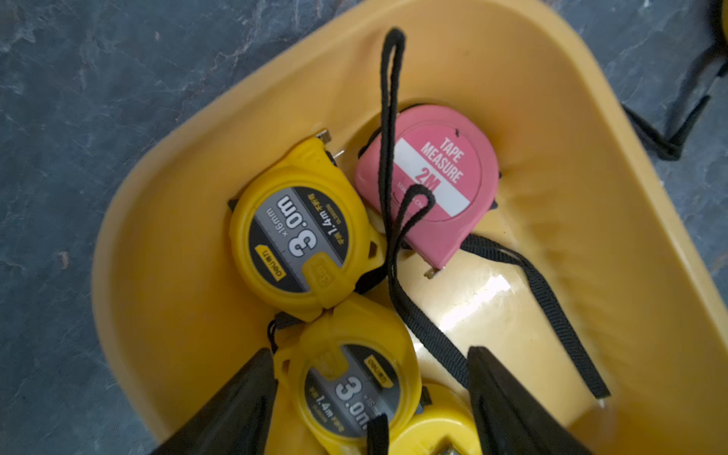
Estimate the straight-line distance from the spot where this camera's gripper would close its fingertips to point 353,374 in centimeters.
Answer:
1.5

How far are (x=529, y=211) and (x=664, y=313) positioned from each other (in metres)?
0.06

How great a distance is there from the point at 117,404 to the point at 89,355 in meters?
0.03

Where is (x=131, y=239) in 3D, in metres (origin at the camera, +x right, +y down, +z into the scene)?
(-0.066, 0.005, 0.071)

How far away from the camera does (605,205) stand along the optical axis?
9.0cm

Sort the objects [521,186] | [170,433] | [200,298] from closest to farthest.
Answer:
1. [170,433]
2. [200,298]
3. [521,186]

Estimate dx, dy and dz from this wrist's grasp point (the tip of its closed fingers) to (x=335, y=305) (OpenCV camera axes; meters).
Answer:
(-0.014, -0.016, 0.015)

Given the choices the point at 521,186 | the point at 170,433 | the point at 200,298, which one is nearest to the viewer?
the point at 170,433

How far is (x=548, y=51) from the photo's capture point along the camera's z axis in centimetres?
7.7

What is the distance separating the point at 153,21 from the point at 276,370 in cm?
17.4

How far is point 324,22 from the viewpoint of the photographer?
0.13m

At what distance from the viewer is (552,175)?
103 millimetres

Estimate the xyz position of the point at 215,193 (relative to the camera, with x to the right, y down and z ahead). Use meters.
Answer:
(-0.056, -0.009, 0.094)

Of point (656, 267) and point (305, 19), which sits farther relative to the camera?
point (305, 19)

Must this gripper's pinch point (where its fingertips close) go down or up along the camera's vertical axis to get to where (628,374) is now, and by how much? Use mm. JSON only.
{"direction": "down", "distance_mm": 20}

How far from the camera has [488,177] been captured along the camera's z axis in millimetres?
111

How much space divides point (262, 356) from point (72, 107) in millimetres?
156

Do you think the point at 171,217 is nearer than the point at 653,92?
Yes

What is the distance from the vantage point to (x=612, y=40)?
0.14 meters

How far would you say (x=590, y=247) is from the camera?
10.5 centimetres

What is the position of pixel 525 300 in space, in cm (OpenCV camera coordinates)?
(8.6, 4.1, 13.8)

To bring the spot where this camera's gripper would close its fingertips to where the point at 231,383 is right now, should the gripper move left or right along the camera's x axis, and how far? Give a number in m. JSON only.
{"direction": "left", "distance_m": 0.041}

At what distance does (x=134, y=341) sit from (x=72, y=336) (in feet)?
0.37

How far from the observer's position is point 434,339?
13.3 cm

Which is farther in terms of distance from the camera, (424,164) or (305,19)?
(305,19)

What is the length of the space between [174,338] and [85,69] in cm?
14.2

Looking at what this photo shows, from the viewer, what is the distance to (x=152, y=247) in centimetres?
7.7
